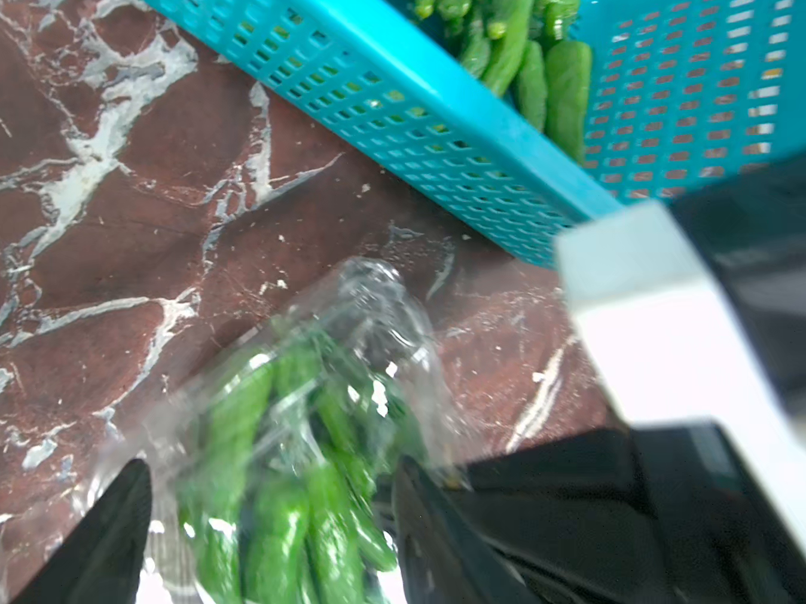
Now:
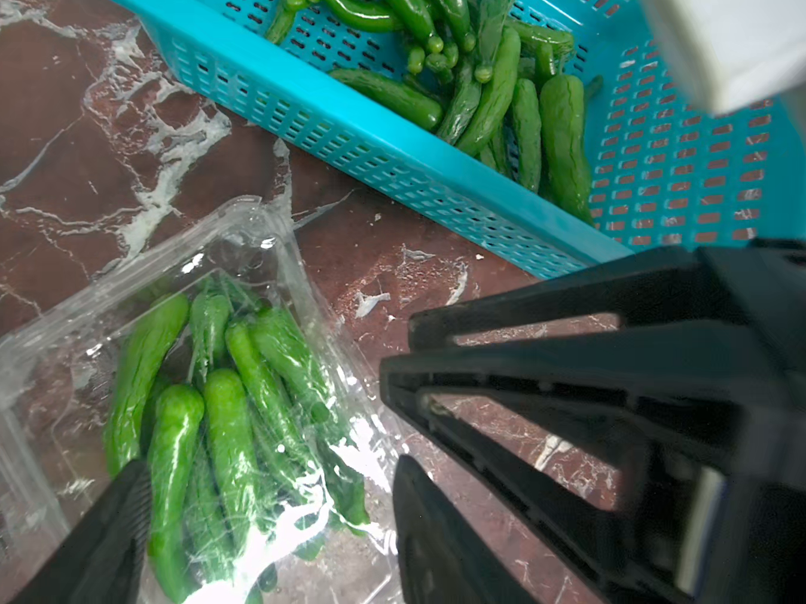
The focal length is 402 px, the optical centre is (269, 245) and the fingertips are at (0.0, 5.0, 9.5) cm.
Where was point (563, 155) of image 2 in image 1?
[566, 130]
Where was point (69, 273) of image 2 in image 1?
out of view
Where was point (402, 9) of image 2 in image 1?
out of view
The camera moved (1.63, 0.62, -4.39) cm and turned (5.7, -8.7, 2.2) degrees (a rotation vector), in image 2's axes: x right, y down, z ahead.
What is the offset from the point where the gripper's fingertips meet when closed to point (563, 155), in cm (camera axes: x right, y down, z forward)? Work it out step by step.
Same point in image 1: (566, 130)
Lens distortion: small
Corrected for the turn = (566, 130) rotated by (-5.7, 8.7, -2.2) degrees = (658, 146)
Disparity in x = 658 − 563 = 95 px
Pixels from centre = 658 − 269 = 389 px
Depth = (focal length × move right − pixels from centre × move ahead) ÷ disparity = (402 × 1.63 − 389 × (-4.39)) ÷ 95 = (655.26 − (-1707.71)) ÷ 95 = 2362.97 ÷ 95 = 24.9 cm
Right of the camera ≈ 18.3 cm
Down from the camera ≈ -5.2 cm
From the fingertips = (right, down, depth) − fingertips = (18.3, -5.2, 24.9) − (0.0, 5.0, 9.5) = (18.3, -10.2, 15.4) cm
Would the fingertips close on that exact spot? no
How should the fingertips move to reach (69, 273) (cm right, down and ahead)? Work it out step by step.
Same point in image 1: out of view, so can't triangulate
Depth ≈ 21.4 cm
Right of the camera = (x − centre x) × depth ÷ focal length = (69 − 269) × 21.4 ÷ 402 = -10.6 cm
Down from the camera = (y − centre y) × depth ÷ focal length = (273 − 245) × 21.4 ÷ 402 = 1.5 cm
From the fingertips = (right, down, depth) − fingertips = (-10.6, 1.5, 21.4) − (0.0, 5.0, 9.5) = (-10.6, -3.5, 11.9) cm
Would the fingertips close on that exact spot? no
